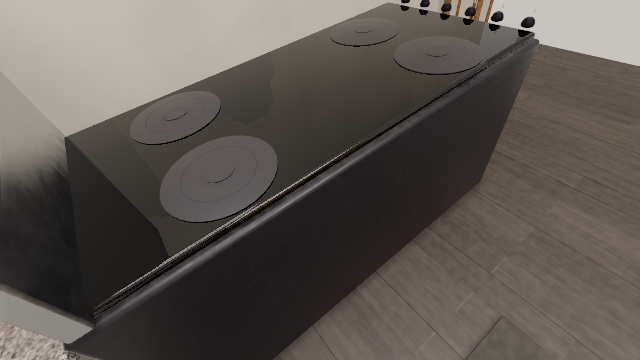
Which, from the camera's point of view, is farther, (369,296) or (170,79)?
(369,296)

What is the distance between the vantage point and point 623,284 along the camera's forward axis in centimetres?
140.0

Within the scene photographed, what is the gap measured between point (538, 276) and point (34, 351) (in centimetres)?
197.4

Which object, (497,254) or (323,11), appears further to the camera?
(323,11)

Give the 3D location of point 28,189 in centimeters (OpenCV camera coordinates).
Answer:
(-70.8, 2.3, 68.4)

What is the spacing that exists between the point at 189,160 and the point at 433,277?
1.357 meters

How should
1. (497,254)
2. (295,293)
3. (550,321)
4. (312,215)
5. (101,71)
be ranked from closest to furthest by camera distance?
(312,215) < (295,293) < (101,71) < (550,321) < (497,254)

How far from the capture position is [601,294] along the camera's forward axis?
138.3cm

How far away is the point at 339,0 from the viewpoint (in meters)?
1.718

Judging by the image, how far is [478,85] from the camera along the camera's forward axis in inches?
43.81

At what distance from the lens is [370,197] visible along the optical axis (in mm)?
1067

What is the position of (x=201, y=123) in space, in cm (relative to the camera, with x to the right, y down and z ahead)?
(-44.4, -21.2, 105.6)

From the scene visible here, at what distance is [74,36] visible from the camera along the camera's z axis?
110.6 centimetres

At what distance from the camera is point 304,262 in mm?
1027

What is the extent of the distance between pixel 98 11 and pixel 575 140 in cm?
296.3

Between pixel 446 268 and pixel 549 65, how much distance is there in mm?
2608

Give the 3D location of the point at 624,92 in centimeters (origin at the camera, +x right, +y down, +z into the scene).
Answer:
(258.8, -74.4, 239.3)

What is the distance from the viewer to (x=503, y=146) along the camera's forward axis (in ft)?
7.030

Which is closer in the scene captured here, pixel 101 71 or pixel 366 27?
pixel 101 71

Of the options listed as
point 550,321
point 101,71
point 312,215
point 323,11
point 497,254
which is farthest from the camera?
point 323,11

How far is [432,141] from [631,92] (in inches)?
101.65

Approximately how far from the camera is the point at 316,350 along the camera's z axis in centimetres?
137.3

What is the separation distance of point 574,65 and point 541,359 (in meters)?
2.889
